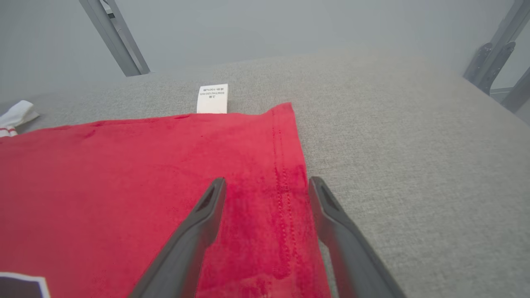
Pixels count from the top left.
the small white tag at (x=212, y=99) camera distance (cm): 17.4
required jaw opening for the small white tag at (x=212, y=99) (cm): 2.5
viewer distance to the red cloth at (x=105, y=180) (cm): 13.9
